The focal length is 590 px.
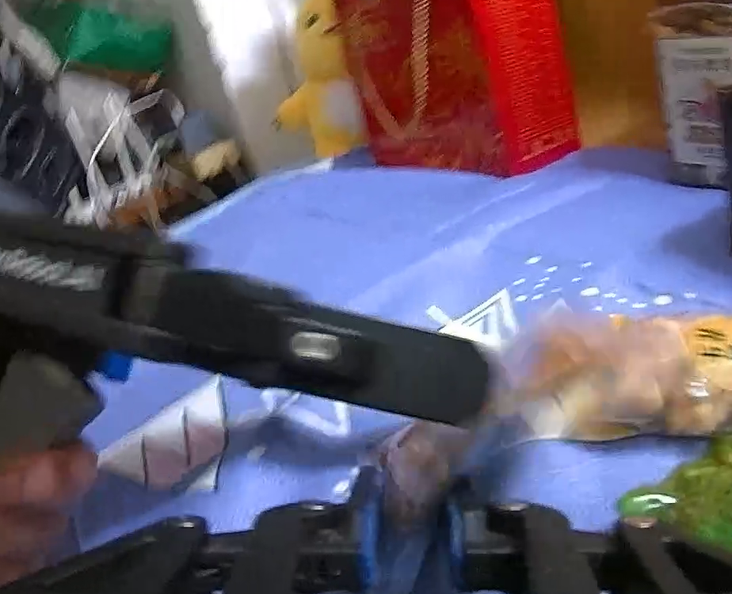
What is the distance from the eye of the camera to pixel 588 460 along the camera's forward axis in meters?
0.16

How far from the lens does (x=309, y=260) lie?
0.39 m

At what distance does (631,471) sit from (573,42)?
1.496ft

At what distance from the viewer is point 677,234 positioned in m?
0.28

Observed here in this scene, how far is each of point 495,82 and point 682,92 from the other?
0.15 meters

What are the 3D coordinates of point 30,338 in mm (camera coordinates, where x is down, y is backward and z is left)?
(9, -138, 90)

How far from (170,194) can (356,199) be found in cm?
45.7

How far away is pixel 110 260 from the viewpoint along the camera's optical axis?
0.11 metres

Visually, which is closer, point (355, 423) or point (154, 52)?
point (355, 423)

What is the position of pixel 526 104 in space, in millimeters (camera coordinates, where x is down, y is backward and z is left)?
(-159, -451, -128)

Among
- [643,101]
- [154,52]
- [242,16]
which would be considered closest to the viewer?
[643,101]

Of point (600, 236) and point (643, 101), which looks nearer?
point (600, 236)

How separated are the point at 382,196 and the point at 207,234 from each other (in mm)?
182

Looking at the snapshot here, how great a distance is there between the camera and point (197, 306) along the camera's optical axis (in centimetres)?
11.3

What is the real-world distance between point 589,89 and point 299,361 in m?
0.48

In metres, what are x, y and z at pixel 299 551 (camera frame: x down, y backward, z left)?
(0.038, -0.082, 0.011)

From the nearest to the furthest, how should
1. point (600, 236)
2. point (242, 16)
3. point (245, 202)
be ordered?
point (600, 236), point (245, 202), point (242, 16)

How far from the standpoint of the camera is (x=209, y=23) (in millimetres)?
763

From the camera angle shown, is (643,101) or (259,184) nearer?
(643,101)

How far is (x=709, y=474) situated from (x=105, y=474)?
0.24 meters

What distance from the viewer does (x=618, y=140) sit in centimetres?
48.1

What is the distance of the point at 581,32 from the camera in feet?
1.56

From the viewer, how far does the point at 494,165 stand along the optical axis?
47.3 centimetres
